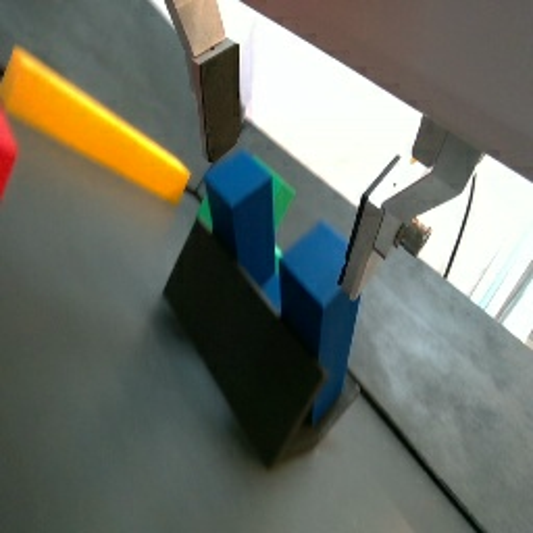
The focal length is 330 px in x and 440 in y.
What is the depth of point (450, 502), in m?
0.308
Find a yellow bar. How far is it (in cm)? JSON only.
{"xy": [30, 92], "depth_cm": 28.5}
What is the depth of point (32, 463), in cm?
9.7
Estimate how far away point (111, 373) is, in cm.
14.4
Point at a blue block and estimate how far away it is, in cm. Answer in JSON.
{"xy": [313, 305], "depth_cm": 14.8}
